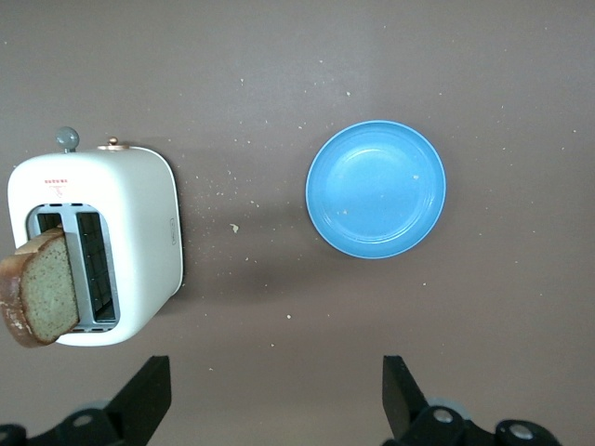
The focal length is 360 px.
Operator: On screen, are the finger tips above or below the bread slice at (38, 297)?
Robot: below
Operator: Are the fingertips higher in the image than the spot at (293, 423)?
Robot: yes
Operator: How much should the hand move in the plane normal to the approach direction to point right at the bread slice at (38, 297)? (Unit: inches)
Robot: left: 9.6 inches; down: 0.9 inches
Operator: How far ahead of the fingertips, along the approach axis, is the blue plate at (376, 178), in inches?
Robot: 14.6 inches
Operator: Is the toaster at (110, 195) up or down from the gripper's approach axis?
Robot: up
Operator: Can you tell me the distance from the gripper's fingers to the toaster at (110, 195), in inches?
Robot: 11.7 inches
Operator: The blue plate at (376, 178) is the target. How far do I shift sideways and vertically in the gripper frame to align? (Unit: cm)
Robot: right: 12.1 centimetres; up: 10.0 centimetres
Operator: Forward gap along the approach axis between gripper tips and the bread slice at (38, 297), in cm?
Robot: 18.1 centimetres
